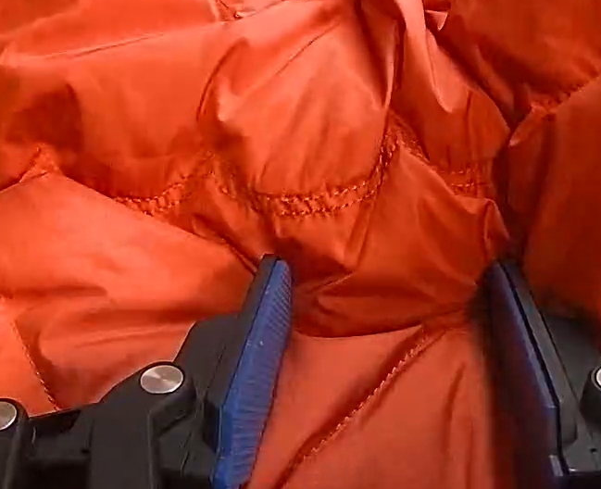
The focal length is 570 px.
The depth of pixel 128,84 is 126 millimetres.
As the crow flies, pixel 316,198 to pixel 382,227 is 15 millimetres.
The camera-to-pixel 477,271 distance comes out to 115 millimetres.
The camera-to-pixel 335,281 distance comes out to 119 millimetres.
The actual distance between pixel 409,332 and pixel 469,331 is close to 12 millimetres.
